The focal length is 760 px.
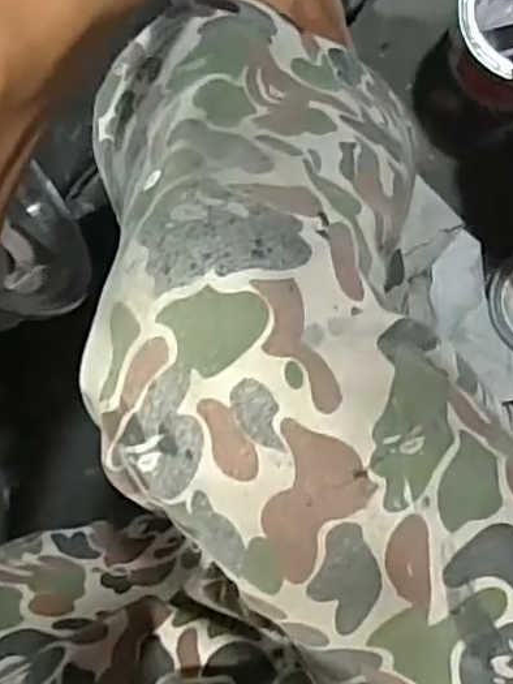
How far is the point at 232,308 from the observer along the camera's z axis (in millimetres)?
214

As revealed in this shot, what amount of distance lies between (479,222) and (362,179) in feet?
1.201

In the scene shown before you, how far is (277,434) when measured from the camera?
0.222m

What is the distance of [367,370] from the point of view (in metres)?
0.228

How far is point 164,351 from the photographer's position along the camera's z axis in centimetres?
21.9

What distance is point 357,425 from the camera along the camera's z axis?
22.5 cm

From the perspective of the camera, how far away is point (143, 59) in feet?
1.076

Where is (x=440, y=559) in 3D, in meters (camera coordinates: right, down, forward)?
(0.057, 0.067, 0.241)

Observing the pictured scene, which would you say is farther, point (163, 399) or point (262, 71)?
point (262, 71)

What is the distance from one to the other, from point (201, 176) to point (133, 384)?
0.069 metres

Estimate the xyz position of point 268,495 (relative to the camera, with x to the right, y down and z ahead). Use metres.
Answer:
(0.004, 0.045, 0.230)

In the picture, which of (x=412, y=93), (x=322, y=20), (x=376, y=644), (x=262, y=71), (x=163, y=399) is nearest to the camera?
(x=163, y=399)

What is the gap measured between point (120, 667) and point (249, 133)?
0.290m

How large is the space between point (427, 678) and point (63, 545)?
0.316m

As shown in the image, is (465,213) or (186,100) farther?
(465,213)

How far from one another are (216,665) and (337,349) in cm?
25.7

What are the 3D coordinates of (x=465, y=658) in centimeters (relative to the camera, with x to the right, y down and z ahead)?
(6.8, 10.2, 25.5)

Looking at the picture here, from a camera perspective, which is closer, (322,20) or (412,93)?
(322,20)

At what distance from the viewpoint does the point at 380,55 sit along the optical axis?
0.628 m

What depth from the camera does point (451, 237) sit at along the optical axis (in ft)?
2.037

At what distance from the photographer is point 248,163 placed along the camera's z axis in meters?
0.254

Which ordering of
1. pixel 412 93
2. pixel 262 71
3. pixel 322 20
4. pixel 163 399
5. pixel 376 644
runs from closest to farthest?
1. pixel 163 399
2. pixel 376 644
3. pixel 262 71
4. pixel 322 20
5. pixel 412 93

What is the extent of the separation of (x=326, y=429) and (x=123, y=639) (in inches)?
9.93
